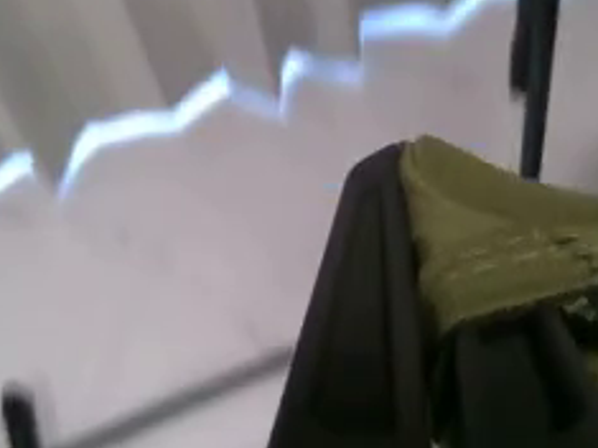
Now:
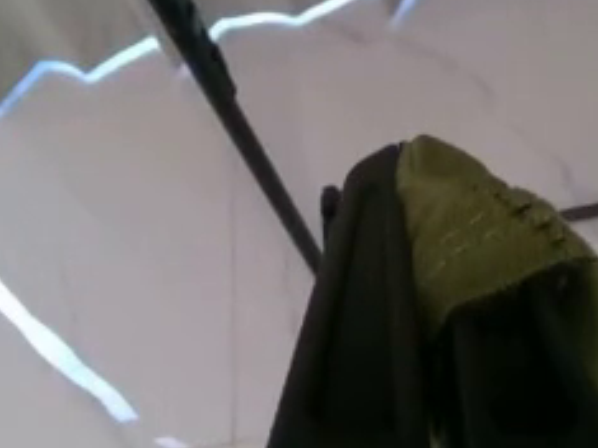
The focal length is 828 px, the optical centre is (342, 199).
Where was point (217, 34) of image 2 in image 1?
out of view
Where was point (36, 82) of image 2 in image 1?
out of view
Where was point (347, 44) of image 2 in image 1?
[11, 226]
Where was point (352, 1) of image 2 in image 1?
[10, 183]
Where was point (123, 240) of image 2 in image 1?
out of view
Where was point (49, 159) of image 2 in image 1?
out of view
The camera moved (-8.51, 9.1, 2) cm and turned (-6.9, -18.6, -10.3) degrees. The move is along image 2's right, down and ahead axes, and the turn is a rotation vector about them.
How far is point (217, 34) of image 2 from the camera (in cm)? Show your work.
Same point in image 1: out of view, so can't triangulate
Depth ≈ 159.2 cm
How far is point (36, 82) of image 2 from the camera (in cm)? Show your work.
Same point in image 1: out of view, so can't triangulate
Depth ≈ 165.1 cm
